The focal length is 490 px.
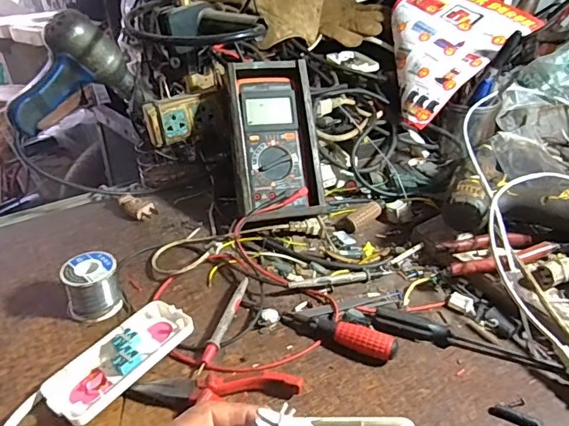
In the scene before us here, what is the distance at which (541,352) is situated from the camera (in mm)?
467

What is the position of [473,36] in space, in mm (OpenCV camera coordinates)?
(295, -276, 739)

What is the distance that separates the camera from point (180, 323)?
18.34 inches

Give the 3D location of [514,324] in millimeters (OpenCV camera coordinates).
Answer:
(226, 108, 485)

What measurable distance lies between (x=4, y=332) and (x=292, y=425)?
0.36m

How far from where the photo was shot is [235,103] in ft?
1.98

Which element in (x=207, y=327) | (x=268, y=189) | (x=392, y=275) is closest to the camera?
(x=207, y=327)

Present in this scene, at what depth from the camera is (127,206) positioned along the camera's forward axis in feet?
2.12

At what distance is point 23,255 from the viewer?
1.922 feet

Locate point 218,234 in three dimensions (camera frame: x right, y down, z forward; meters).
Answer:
(-0.083, 0.025, 0.622)

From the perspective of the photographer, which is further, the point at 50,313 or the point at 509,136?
the point at 509,136

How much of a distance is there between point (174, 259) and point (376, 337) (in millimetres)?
256

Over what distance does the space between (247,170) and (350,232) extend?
0.15 meters

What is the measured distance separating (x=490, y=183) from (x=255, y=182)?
0.28 meters

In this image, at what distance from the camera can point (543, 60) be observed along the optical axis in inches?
28.07

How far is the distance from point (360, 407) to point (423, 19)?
62.1 centimetres

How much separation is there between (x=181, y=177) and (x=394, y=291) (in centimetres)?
35.0

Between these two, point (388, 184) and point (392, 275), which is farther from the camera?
point (388, 184)

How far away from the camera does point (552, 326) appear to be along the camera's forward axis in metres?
0.45

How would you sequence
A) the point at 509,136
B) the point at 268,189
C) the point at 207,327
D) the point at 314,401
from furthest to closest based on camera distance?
1. the point at 509,136
2. the point at 268,189
3. the point at 207,327
4. the point at 314,401

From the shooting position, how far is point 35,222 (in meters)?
0.65

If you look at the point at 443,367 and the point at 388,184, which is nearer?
the point at 443,367

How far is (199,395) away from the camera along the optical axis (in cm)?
40.9
